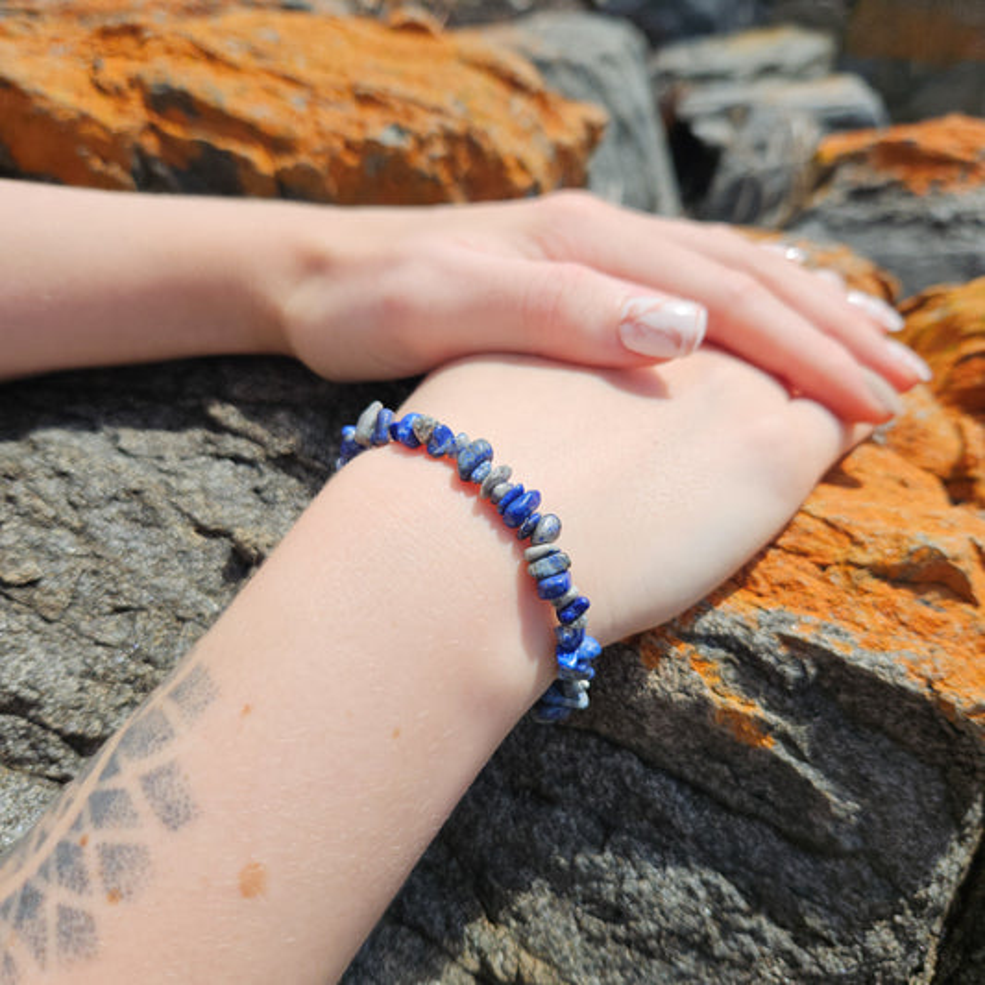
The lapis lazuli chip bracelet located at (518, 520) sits 7.1 inches from the camera.
